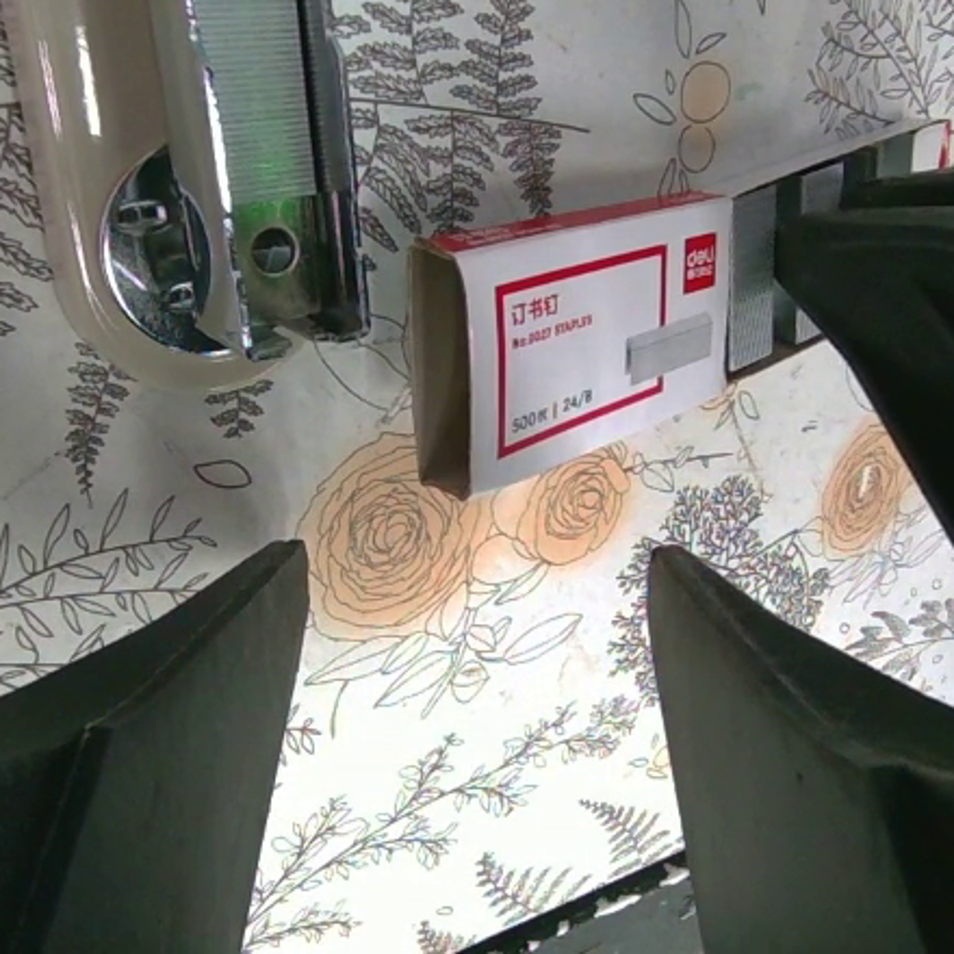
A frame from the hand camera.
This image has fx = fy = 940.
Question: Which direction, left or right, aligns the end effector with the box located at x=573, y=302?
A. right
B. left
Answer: A.

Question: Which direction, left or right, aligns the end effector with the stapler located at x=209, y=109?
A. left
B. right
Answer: A.

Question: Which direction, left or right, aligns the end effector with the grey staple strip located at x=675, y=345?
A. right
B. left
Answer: A.

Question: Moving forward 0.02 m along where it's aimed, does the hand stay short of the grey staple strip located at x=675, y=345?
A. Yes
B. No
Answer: A.

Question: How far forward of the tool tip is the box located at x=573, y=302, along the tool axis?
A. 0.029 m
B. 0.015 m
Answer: A.

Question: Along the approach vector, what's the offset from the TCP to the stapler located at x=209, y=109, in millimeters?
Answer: 7 mm

